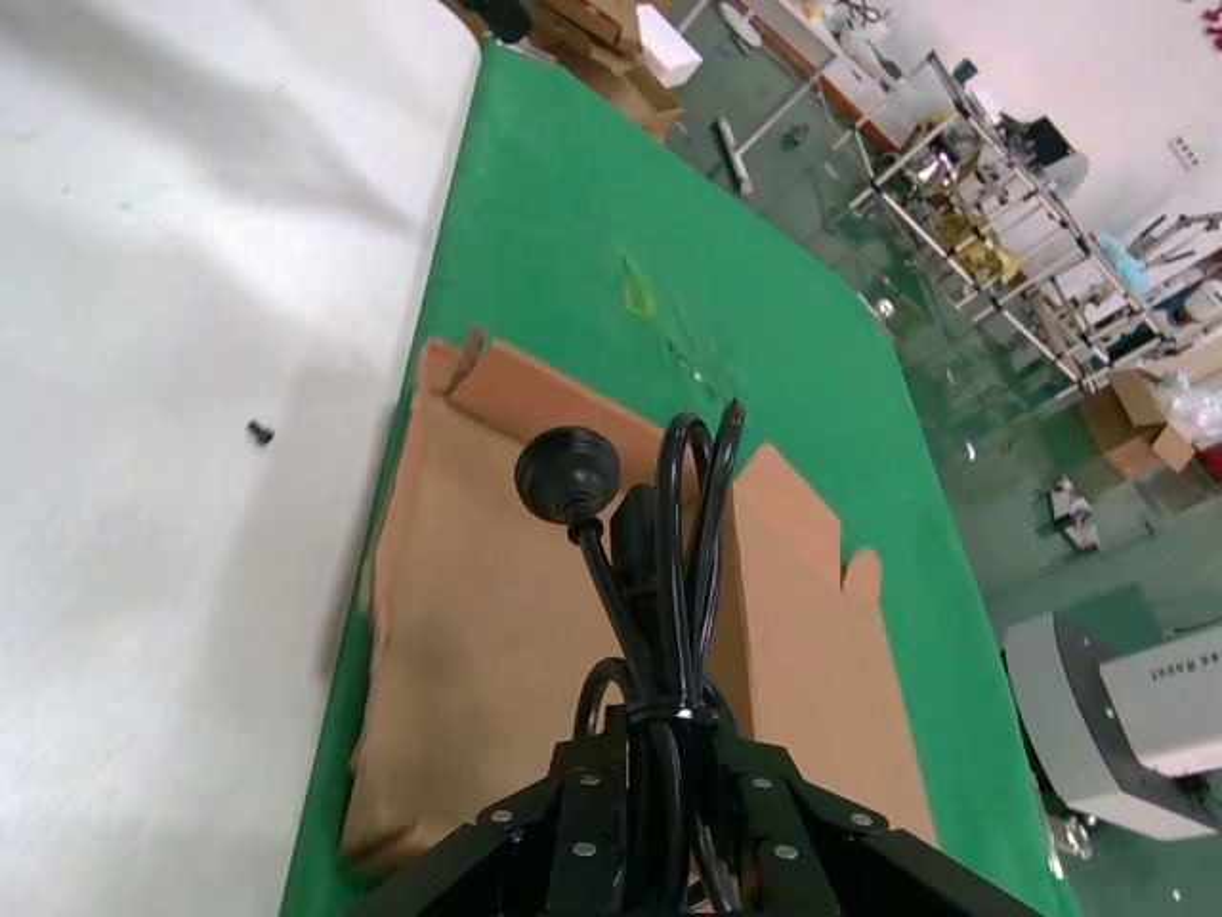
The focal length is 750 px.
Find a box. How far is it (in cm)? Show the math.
Position in the image: (1135, 438)
Edges: (1108, 389), (1159, 467)
Span in pixels = sqrt((1159 - 1108)^2 + (467 - 389)^2) = 93 px
True span ≈ 58.4 cm
Distance = focal length * true span / span in pixels = 750 * 58.4 / 93 = 471.0 cm
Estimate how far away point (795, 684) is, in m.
0.44
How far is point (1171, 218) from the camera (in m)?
4.79
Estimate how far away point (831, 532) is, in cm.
57.7
